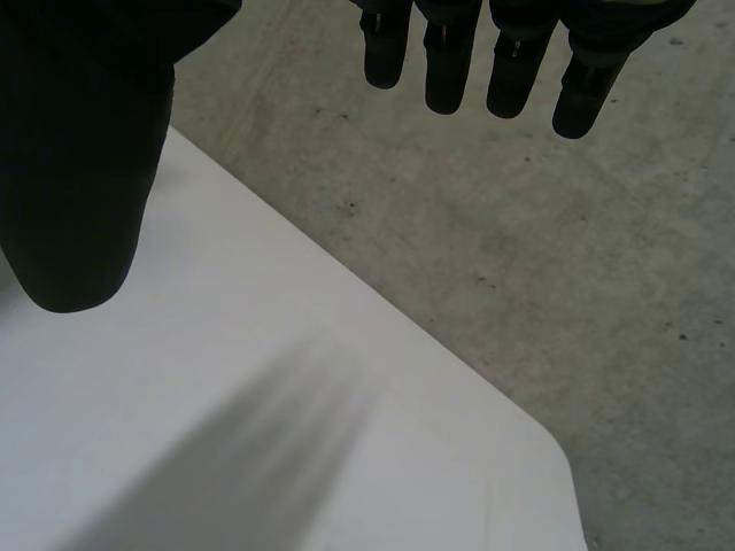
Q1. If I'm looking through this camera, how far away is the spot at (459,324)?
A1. Around 24.8 in

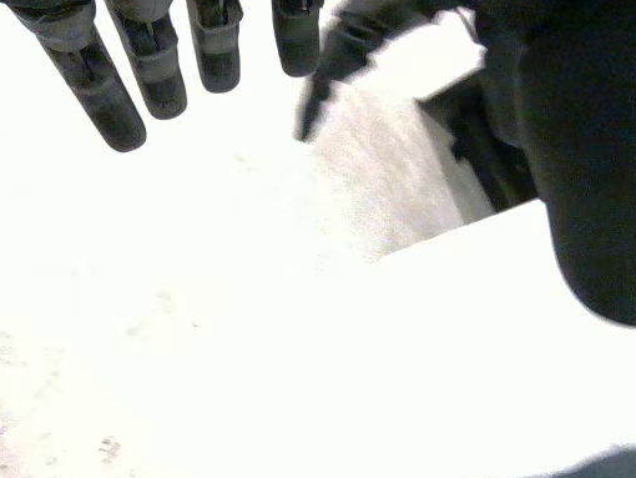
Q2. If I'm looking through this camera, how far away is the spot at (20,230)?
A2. Around 22.3 in

